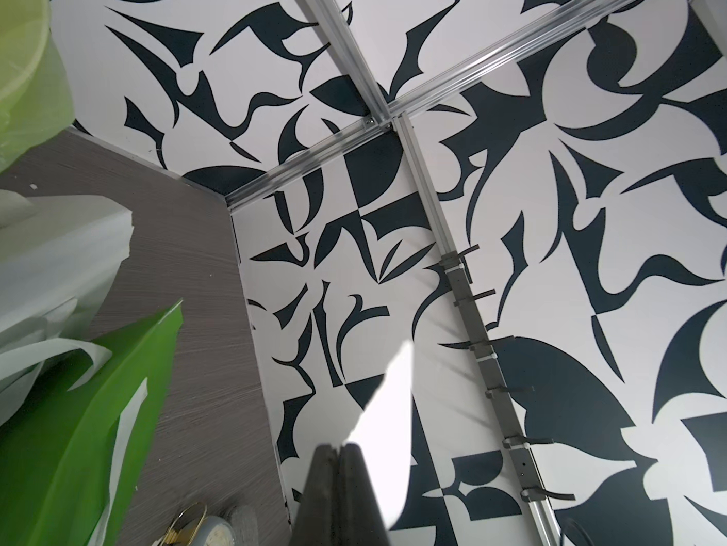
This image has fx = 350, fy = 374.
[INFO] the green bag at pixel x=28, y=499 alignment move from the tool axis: 6.2 in to the left, 3.6 in down
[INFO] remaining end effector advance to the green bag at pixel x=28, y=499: 1.9 in
